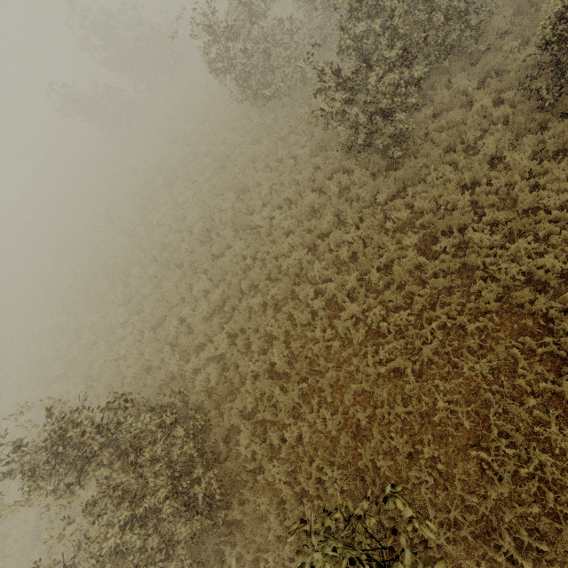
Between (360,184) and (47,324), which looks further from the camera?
(47,324)

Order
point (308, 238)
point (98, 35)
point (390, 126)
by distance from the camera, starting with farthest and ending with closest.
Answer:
1. point (98, 35)
2. point (308, 238)
3. point (390, 126)

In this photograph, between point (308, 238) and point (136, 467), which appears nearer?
point (136, 467)

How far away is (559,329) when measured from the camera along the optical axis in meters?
5.48

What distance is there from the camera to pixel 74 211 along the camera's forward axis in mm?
23109

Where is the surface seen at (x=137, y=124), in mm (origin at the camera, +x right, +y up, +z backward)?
(-12865, 13953, -24875)

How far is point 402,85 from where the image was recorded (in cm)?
723

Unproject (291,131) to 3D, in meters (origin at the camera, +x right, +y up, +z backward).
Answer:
(0.35, 7.10, -13.24)

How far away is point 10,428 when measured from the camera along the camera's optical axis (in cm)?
1427

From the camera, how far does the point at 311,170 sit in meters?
11.1

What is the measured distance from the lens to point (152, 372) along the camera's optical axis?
36.1 ft

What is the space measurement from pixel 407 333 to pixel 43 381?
649 inches

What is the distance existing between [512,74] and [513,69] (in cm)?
36

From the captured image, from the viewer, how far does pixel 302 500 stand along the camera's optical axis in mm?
6758

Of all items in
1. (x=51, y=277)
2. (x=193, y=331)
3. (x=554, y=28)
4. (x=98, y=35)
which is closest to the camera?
(x=554, y=28)

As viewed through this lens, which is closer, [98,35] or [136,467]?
[136,467]

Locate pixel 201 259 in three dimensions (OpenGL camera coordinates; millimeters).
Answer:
(-3372, 1002, -11664)

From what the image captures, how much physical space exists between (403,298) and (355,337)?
64.8 inches

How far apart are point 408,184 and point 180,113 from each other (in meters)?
18.1

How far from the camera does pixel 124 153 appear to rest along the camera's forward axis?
893 inches

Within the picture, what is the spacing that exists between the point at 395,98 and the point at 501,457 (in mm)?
9188

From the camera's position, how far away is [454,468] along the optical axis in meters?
5.68
